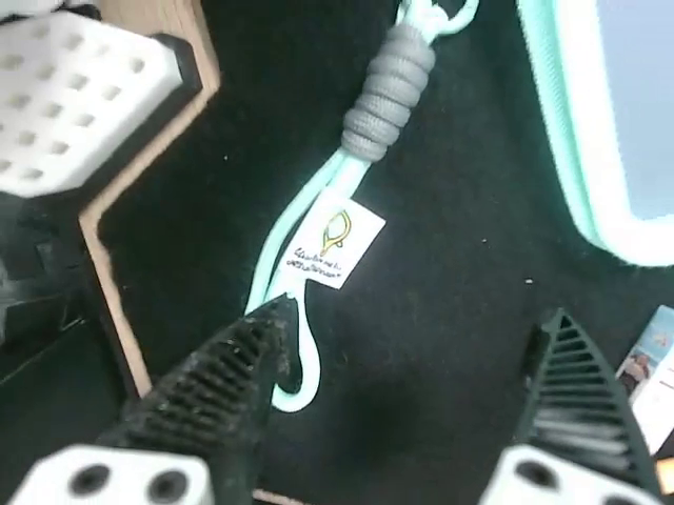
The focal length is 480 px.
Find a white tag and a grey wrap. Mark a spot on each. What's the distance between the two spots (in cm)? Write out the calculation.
White tag: pixel (332, 247), depth ≈ 15.9 cm
Grey wrap: pixel (391, 79), depth ≈ 14.0 cm
Offset across the image ≈ 5.2 cm
Depth offset = 15.9 - 14.0 = 1.9 cm
Distance = √(offset across the image² + depth offset²) = √(5.2² + 1.9²) = 5.5 cm
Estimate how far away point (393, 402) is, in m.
0.174
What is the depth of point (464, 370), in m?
0.172
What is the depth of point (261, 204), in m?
0.156
